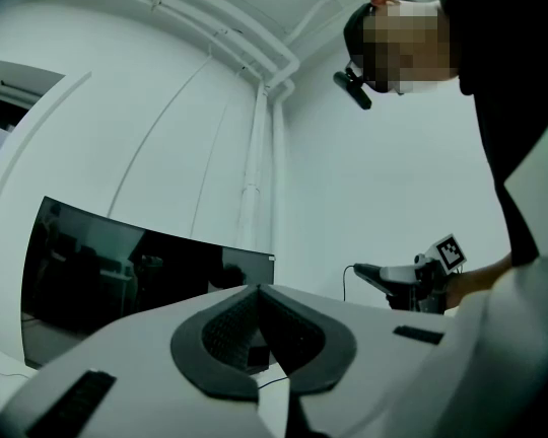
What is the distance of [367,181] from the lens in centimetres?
80.3

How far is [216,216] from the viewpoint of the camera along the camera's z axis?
63.9 centimetres

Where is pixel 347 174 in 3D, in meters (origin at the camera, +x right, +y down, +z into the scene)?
(0.465, -0.274, 0.904)

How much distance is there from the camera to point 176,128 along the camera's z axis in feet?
1.85

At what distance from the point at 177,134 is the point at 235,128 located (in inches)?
15.73

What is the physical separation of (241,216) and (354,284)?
0.67 metres

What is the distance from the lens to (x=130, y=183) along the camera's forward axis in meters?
0.40

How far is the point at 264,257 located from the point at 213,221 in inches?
11.75

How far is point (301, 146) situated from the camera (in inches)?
49.38

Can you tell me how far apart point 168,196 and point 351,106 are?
1352 millimetres

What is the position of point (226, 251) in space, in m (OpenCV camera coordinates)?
(-0.122, 0.087, 0.382)

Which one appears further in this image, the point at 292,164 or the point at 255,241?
the point at 292,164

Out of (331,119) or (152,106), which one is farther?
(331,119)

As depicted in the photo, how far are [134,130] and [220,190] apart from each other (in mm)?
466

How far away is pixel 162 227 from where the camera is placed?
466 millimetres

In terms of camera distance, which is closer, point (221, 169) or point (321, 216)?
point (221, 169)

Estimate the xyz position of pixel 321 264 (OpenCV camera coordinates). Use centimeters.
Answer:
(28.3, 26.9, 88.6)

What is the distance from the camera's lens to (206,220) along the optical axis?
1.964 feet

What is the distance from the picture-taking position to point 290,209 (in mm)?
1058

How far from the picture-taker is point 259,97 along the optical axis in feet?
3.36

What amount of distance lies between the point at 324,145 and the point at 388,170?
524mm

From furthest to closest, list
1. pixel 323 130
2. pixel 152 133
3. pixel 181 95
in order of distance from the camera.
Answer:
pixel 323 130 > pixel 181 95 > pixel 152 133

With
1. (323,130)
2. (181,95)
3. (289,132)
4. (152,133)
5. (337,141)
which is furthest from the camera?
(289,132)
